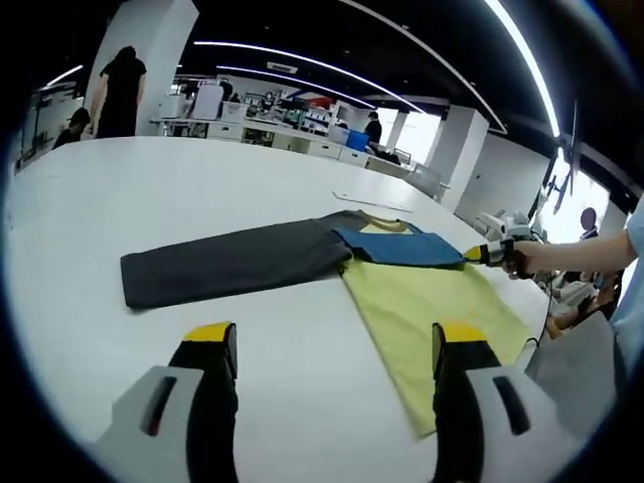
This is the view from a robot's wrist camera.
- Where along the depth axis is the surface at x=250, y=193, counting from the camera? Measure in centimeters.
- 42.4 cm
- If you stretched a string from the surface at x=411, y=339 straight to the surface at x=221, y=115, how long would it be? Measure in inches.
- 91.4 in
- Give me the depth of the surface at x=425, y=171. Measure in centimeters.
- 282.3 cm
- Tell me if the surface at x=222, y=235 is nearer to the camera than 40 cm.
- yes
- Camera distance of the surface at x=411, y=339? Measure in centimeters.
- 20.9 cm
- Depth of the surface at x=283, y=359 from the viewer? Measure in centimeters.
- 15.5 cm
